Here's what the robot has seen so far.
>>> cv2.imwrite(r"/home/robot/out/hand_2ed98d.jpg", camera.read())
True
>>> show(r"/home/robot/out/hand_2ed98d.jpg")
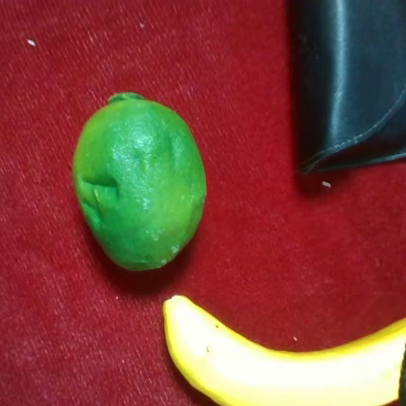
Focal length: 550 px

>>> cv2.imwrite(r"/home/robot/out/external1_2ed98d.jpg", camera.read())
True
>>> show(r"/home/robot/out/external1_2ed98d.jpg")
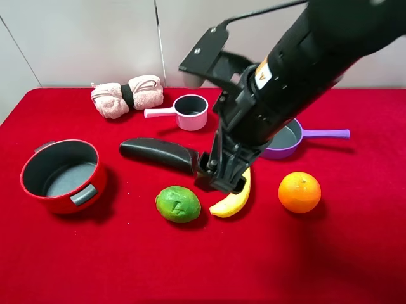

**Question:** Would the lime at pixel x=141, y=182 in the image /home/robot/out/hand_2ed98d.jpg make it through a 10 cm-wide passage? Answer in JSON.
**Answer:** {"answer": true}

